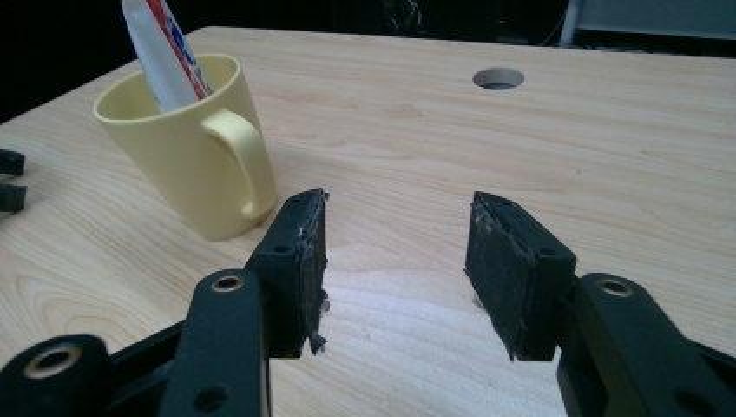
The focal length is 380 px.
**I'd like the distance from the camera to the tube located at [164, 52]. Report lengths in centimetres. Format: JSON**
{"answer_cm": 17.6}

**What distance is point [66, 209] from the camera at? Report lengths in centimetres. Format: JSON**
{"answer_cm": 32.0}

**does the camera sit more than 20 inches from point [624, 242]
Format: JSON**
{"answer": false}

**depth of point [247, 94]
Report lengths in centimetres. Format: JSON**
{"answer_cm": 23.1}

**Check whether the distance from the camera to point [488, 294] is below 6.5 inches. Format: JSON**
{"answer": true}

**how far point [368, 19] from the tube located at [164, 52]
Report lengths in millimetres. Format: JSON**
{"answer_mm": 1475}

